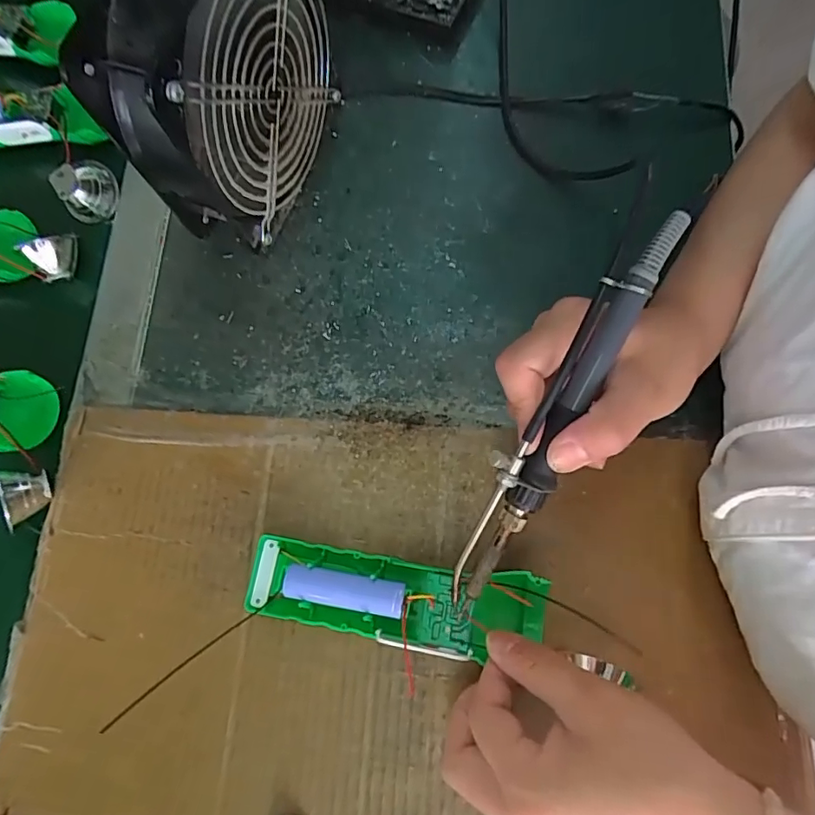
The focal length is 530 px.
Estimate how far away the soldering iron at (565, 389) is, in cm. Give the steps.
Edges: (676, 209), (457, 602)
Real size across the view ≈ 20.2 cm
Size in the image = √((676 - 457)² + (602 - 209)²) = 450 px
Depth = focal length · real size / size in the image = 530 · 20.2 / 450 = 23.8 cm
